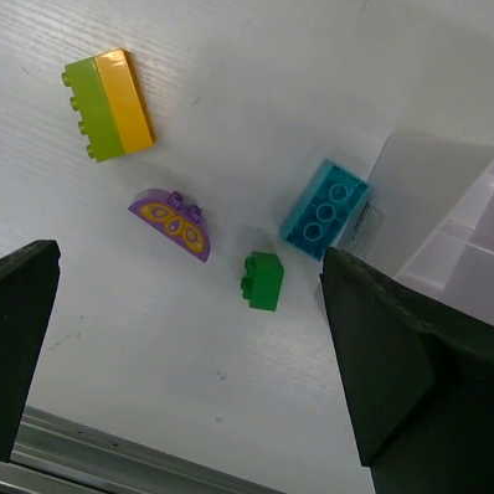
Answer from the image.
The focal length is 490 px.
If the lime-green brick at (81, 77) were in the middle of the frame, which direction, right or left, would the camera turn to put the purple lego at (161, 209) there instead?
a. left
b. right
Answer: b
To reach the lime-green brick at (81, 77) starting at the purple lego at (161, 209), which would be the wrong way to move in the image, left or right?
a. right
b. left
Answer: a
